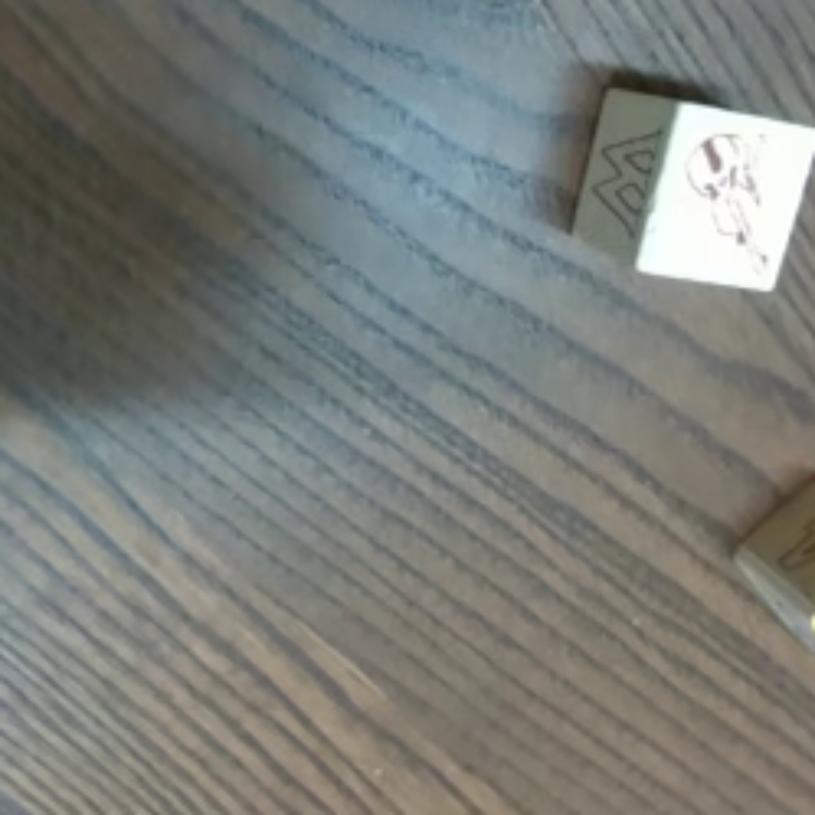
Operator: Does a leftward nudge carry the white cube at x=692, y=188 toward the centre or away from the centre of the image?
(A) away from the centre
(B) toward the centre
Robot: (B) toward the centre
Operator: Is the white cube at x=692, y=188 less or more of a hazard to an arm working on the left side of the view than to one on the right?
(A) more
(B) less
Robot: (B) less
